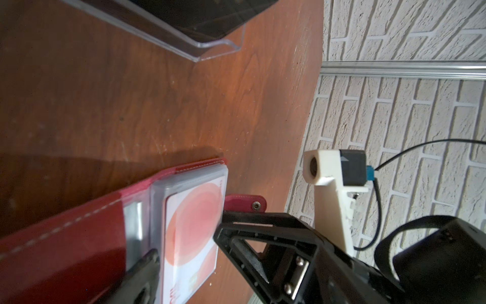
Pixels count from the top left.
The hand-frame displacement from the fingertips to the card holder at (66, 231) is 2.5 inches left, 1.5 inches up and 0.6 inches back.
